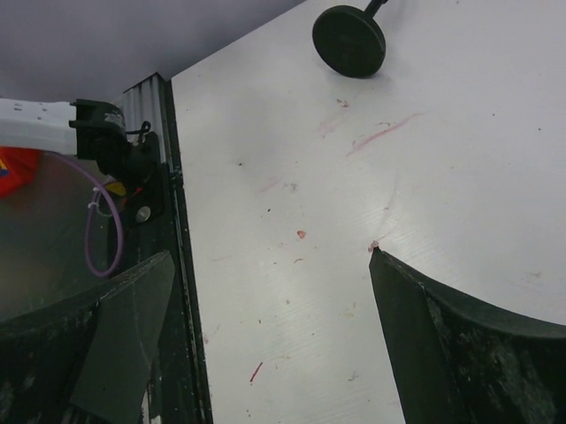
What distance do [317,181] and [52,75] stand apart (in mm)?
632

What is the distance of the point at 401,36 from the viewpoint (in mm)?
531

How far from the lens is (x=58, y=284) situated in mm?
567

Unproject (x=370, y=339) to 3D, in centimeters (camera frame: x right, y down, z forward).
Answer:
(8.7, 12.7, 35.0)

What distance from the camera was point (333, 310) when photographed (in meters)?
0.378

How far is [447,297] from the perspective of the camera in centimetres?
9.2

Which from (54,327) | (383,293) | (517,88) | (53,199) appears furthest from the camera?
(53,199)

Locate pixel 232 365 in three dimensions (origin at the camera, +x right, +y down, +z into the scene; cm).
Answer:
(-6.1, 17.2, 39.3)

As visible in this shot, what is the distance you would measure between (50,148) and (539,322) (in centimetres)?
56.5

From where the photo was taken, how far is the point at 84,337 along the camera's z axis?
83 millimetres

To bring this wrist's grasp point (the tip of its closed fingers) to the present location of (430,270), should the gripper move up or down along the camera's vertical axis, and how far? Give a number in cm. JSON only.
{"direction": "down", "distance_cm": 3.9}

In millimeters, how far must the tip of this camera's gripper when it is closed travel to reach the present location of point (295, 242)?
287

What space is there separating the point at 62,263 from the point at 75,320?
611 millimetres

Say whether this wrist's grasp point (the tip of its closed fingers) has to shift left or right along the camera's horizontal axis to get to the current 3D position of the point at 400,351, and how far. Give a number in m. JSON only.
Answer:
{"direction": "right", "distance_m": 0.043}

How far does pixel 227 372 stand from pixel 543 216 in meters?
0.371

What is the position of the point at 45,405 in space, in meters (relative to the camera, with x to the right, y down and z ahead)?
(-0.049, 0.039, 0.070)

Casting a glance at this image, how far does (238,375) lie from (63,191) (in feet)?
1.799

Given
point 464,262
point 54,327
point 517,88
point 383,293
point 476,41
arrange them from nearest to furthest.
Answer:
point 54,327 < point 383,293 < point 464,262 < point 517,88 < point 476,41

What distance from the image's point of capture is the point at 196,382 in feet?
1.327

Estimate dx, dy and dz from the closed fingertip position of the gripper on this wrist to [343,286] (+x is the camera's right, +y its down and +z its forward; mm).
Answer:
(71, 61, 237)

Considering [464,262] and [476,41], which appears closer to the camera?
[464,262]

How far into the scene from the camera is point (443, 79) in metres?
0.464

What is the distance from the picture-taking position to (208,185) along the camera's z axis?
541 mm

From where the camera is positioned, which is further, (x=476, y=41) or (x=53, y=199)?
(x=53, y=199)

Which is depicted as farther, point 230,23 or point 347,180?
point 230,23

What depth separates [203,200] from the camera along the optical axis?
0.530m

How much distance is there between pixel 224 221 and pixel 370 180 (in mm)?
209
